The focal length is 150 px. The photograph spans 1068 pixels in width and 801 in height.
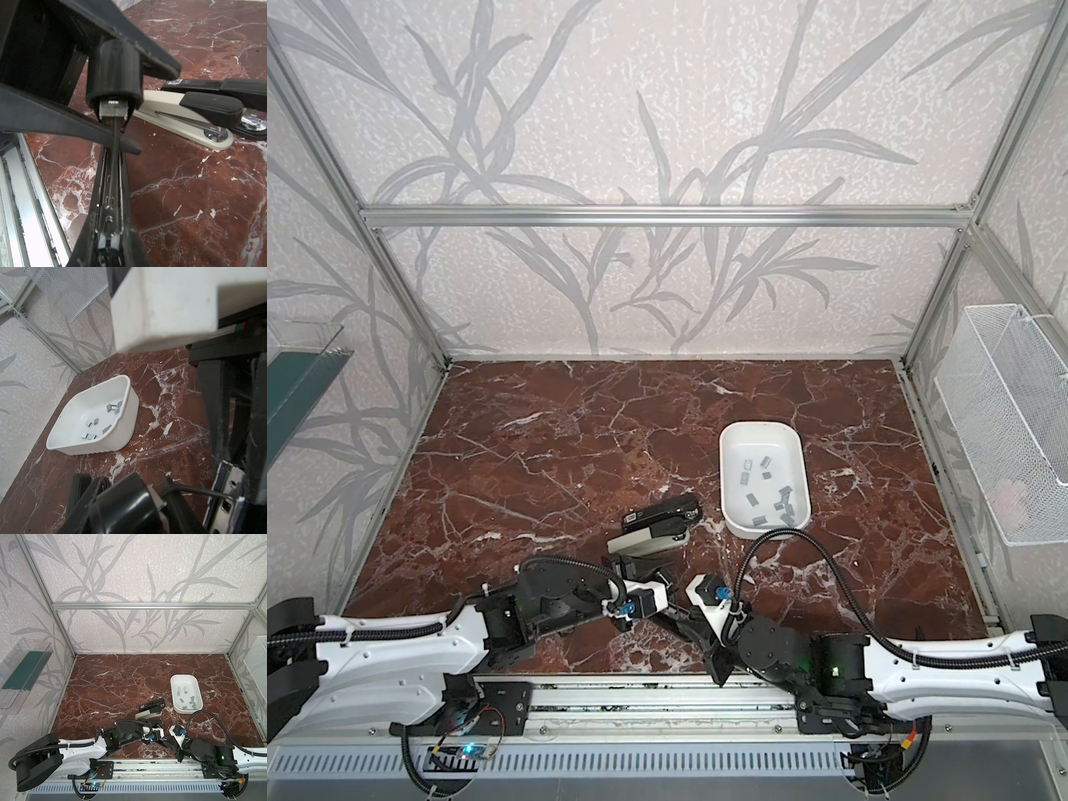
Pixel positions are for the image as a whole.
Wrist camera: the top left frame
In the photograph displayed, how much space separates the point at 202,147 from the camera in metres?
0.232

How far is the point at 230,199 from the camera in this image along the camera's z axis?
0.191 m

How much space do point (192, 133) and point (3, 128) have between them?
224 millimetres

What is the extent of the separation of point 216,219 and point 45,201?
0.212m

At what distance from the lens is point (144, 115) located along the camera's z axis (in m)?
0.263

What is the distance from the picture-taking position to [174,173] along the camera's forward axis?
8.32 inches

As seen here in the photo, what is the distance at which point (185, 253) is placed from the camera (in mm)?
162

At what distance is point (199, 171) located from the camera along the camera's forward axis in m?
0.211

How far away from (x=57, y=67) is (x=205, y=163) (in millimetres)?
204

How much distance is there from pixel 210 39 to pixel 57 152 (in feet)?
1.412

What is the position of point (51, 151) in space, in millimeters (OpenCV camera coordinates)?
(-145, 29, 245)

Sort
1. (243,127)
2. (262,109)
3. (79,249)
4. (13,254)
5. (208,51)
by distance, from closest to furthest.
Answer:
(79,249) → (13,254) → (262,109) → (243,127) → (208,51)

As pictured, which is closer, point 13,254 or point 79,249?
point 79,249

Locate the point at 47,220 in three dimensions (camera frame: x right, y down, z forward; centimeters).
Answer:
(-11.4, 10.8, 18.1)

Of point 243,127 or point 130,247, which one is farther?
point 243,127

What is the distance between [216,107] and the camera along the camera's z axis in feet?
0.631

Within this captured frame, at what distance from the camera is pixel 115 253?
62mm
